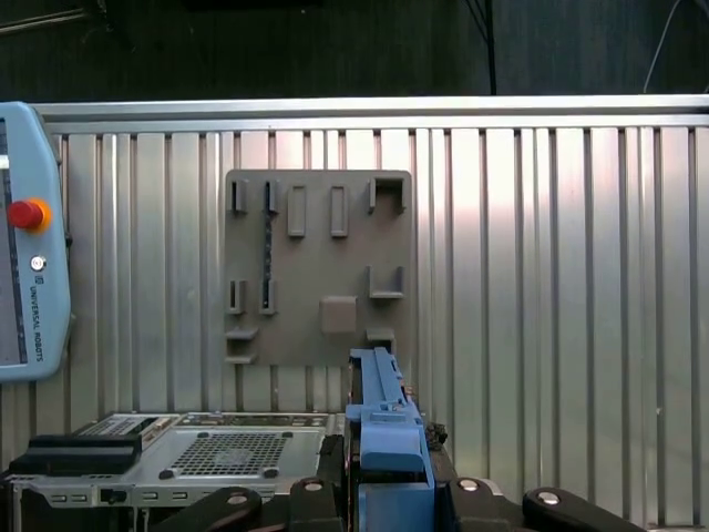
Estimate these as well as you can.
Can you tell how far the point at (95, 287) is from the camera? No need to be exact.
Answer:
49 cm
Can you tell how far the point at (381, 289) is from the camera? No need to be exact.
Answer:
48 cm
Can you tell how far the point at (479, 253) is from the camera? No need to be exact.
Answer:
49 cm
